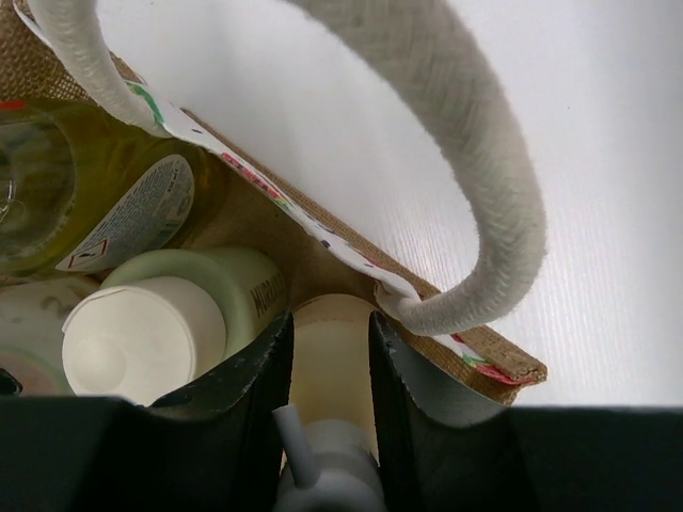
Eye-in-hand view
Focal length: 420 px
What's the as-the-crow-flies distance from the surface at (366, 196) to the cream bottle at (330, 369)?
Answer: 0.166 metres
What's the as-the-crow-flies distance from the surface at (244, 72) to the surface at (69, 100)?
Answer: 0.153 metres
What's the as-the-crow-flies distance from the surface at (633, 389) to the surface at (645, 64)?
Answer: 0.229 metres
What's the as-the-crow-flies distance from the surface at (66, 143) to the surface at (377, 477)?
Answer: 0.135 metres
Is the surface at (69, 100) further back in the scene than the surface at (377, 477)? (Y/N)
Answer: Y
